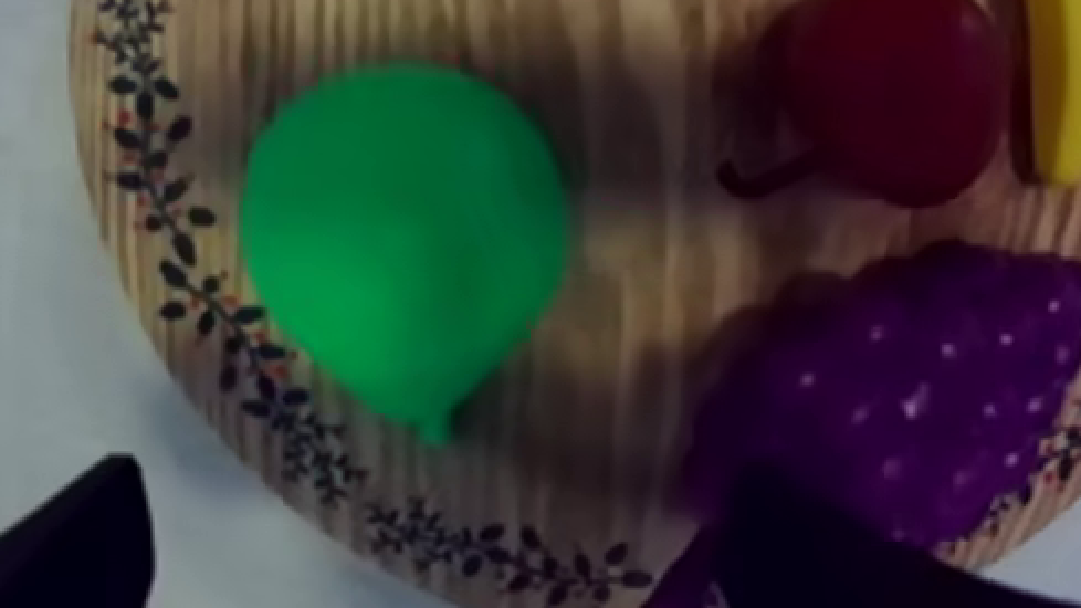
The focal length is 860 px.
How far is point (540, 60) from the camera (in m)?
0.204
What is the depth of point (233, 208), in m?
0.225
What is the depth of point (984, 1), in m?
0.168
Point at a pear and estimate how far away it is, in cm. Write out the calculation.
Pixel: (401, 237)
Endpoints: (267, 121), (534, 326)
Size in the image = sqrt((534 - 267)^2 + (326 - 121)^2) = 337 px
Real size ≈ 7.0 cm
Depth = focal length * real size / size in the image = 860 * 7.0 / 337 = 17.9 cm
